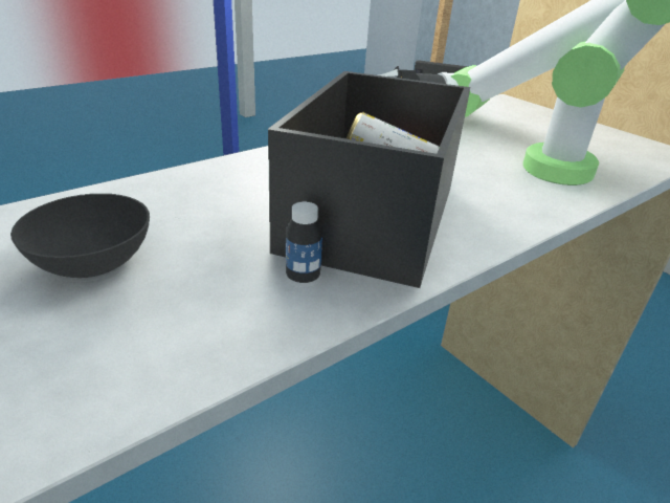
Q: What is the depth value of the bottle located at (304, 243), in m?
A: 0.589 m
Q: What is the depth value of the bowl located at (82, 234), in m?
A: 0.660 m
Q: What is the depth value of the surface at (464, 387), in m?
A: 1.731 m
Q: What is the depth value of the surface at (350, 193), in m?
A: 0.587 m
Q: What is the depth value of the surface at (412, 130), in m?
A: 0.826 m
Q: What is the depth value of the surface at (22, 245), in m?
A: 0.583 m
